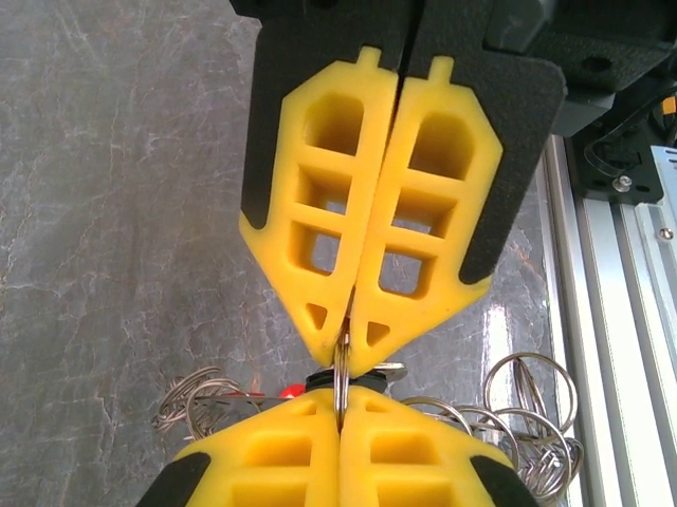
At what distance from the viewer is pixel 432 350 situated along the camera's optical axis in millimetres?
276

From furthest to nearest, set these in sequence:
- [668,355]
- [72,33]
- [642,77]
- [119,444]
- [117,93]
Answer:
[72,33] > [117,93] > [642,77] > [668,355] > [119,444]

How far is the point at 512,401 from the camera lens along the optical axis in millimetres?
261

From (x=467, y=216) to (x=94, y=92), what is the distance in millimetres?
427

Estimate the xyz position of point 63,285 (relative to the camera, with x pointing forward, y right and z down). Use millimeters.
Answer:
(291, -190, 22)

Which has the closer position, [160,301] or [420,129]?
[420,129]

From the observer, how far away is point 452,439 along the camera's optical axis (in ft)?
0.22

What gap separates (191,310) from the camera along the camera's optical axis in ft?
0.94

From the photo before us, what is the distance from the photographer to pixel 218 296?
29.1 centimetres

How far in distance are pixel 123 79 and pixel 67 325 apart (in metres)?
0.25

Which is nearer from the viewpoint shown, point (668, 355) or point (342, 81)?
point (342, 81)

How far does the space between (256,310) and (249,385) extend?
51 mm

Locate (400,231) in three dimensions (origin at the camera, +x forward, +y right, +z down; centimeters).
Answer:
(7.9, 1.3, -0.4)

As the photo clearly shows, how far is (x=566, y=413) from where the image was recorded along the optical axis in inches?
10.17

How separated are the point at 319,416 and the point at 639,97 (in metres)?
0.39

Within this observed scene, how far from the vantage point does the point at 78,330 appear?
10.84 inches

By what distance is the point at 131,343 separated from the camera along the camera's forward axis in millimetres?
272

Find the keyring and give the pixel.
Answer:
(342,378)
